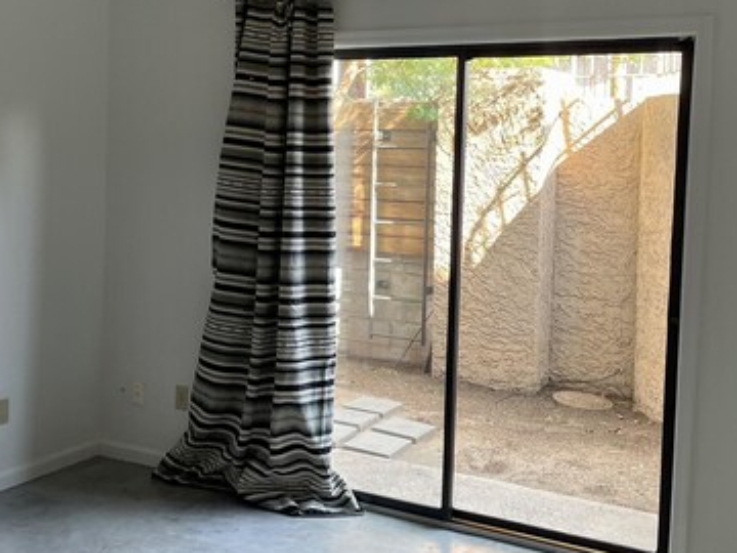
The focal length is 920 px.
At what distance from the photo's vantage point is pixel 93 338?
4494 mm

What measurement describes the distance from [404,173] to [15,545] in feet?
6.96

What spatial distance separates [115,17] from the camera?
435cm

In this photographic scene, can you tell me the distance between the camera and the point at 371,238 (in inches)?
158

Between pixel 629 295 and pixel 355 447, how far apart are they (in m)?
1.37

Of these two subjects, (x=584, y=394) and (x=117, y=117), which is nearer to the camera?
(x=584, y=394)

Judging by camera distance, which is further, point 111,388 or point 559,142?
point 111,388

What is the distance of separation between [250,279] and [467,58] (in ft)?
4.31

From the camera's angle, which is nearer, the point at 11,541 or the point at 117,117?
the point at 11,541

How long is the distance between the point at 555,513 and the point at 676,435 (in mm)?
655

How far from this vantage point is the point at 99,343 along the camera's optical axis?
4.53 metres

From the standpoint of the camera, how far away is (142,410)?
4.47 m

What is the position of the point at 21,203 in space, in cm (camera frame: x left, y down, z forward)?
(154, -32, 400)

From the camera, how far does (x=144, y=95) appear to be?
4326 mm

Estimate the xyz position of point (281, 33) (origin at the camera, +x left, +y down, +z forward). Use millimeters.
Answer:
(369, -1029, 3847)

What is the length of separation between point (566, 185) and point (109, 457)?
101 inches

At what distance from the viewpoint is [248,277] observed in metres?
4.02

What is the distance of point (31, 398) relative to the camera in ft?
13.7

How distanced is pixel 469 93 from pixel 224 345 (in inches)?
59.6

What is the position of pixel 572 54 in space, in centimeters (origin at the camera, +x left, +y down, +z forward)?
(-78, -85, 355)

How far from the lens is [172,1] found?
165 inches
